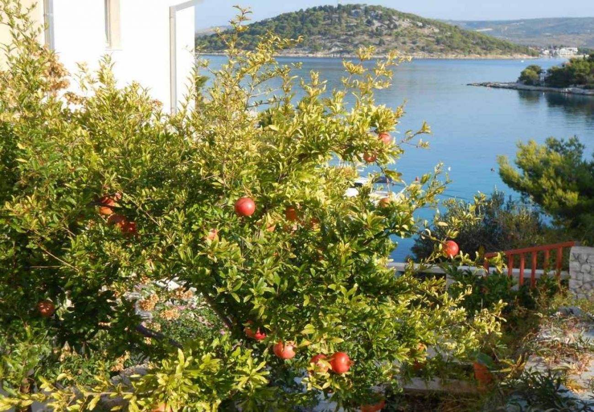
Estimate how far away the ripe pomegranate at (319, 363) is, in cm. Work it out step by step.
Endpoints: (310, 363), (328, 363)
True size: about 7.0 cm
Apparent size = 328 - 310 = 18 px
Focal length: about 660 px
Distance from the camera = focal length * true size / apparent size = 660 * 7.0 / 18 = 256.7 cm
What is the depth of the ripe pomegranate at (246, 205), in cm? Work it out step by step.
Endpoints: (234, 206), (256, 206)
True size: about 8.2 cm
Apparent size = 256 - 234 = 22 px
Distance from the camera = focal length * true size / apparent size = 660 * 8.2 / 22 = 246.0 cm
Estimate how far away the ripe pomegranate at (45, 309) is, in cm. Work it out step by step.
Endpoints: (37, 308), (55, 308)
True size: about 7.8 cm
Apparent size = 55 - 37 = 18 px
Distance from the camera = focal length * true size / apparent size = 660 * 7.8 / 18 = 286.0 cm
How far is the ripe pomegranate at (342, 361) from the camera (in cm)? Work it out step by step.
Endpoints: (340, 351), (340, 374)
True size: about 9.0 cm
Apparent size = 374 - 351 = 23 px
Distance from the camera = focal length * true size / apparent size = 660 * 9.0 / 23 = 258.3 cm
